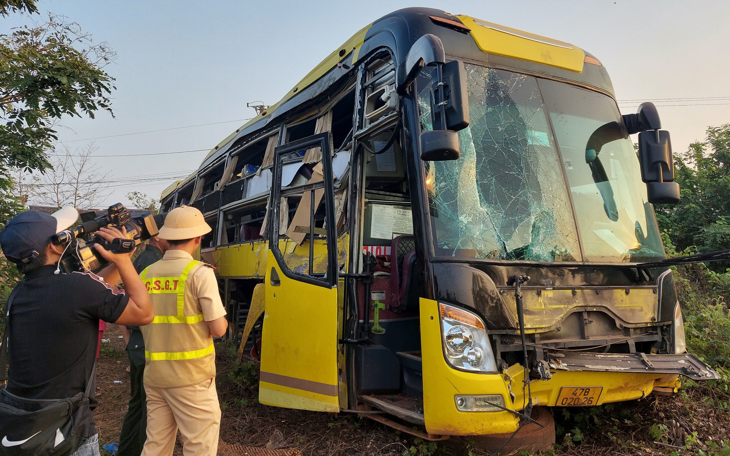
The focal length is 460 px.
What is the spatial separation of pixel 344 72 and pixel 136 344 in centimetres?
280

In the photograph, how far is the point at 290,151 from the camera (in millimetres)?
3955

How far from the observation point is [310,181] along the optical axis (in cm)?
390

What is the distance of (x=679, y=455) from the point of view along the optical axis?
10.3 ft

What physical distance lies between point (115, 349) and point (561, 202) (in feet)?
24.4

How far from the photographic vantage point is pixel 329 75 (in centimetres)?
443

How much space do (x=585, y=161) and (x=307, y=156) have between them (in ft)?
7.97

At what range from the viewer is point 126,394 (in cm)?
542

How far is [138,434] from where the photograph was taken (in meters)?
3.33

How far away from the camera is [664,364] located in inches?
115

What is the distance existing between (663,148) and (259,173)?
4.13 meters

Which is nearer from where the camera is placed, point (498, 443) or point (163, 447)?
point (163, 447)

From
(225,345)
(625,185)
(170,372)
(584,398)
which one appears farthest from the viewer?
(225,345)

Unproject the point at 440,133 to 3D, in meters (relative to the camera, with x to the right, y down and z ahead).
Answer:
(0.43, -0.54, 2.64)

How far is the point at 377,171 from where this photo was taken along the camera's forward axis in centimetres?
395

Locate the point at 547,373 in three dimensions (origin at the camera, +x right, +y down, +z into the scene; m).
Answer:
(1.07, 0.85, 2.69)

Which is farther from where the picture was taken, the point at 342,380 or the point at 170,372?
the point at 342,380

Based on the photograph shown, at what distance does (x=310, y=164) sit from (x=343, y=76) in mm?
866

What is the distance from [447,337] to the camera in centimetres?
274

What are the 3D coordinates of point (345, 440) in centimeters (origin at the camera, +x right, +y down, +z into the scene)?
(-15, 163, 355)

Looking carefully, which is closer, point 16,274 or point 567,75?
point 567,75

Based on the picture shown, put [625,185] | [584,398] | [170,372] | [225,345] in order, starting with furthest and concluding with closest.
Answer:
1. [225,345]
2. [625,185]
3. [584,398]
4. [170,372]

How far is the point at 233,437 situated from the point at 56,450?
227 cm
